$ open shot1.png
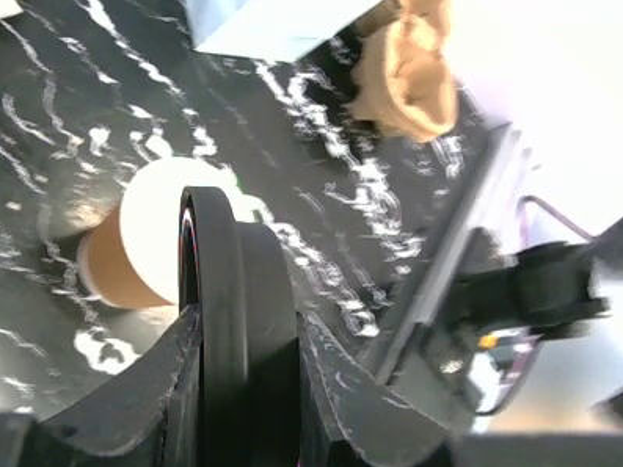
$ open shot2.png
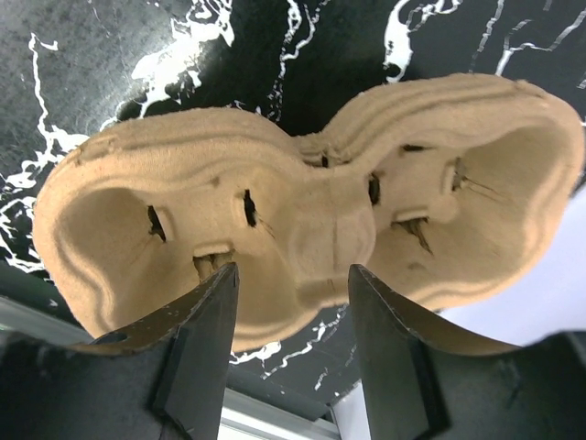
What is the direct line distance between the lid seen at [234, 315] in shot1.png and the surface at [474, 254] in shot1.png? 61.1 centimetres
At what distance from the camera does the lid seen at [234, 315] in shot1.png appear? 11.6 centimetres
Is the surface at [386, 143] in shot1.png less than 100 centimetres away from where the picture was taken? Yes
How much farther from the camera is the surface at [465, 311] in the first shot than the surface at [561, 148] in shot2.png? 51.2 centimetres
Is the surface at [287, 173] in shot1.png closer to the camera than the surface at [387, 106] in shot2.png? No
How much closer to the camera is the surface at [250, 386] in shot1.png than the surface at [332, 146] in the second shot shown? 2.5 centimetres
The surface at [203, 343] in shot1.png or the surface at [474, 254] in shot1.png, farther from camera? The surface at [474, 254] in shot1.png
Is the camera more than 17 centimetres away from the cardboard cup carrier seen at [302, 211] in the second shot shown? No
